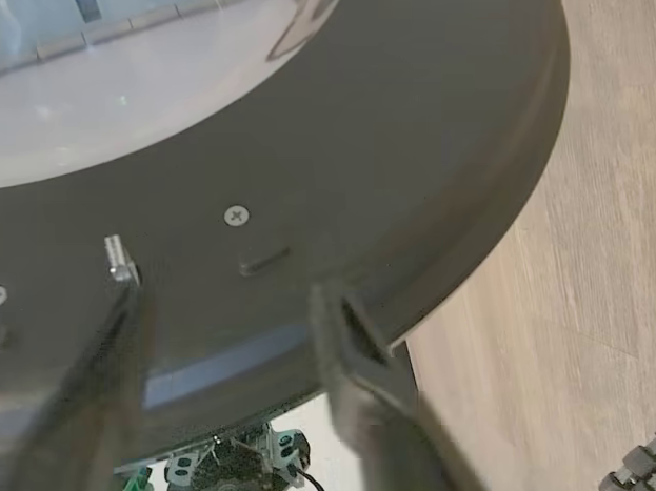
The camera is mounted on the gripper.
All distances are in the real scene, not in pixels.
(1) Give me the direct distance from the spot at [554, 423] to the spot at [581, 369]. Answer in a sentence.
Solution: Taking depth into account, the spot at [554, 423] and the spot at [581, 369] are 0.136 m apart.
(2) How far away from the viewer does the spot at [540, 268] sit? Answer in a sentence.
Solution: The spot at [540, 268] has a depth from the camera of 0.767 m.
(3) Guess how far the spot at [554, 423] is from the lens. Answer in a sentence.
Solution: The range from the camera to the spot at [554, 423] is 0.830 m.
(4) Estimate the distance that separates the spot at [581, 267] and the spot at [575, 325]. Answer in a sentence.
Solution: Measured point to point, the spot at [581, 267] and the spot at [575, 325] are 0.086 m apart.
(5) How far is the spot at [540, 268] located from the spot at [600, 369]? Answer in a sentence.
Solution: A straight line from the spot at [540, 268] to the spot at [600, 369] would be 0.145 m long.
